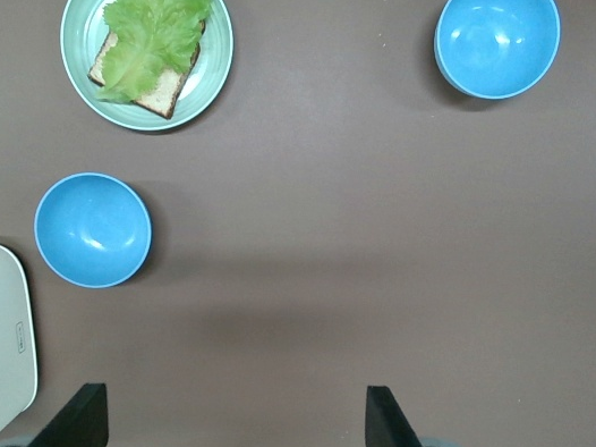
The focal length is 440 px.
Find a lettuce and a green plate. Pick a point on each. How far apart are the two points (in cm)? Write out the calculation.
Lettuce: at (158, 8), depth ~ 49.8 cm
Green plate: at (85, 31), depth ~ 51.3 cm
Gap across the image ~ 9.1 cm
Depth gap = 51.3 - 49.8 = 1.5 cm
Total distance = sqrt(gap across the image**2 + depth gap**2) = sqrt(9.1**2 + 1.5**2) = 9.2 cm
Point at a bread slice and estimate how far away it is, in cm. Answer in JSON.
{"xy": [161, 100], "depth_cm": 51.5}
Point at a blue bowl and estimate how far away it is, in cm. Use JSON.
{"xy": [497, 26], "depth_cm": 51.1}
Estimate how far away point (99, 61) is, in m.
0.506
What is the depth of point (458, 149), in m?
0.542
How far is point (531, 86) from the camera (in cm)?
53.1
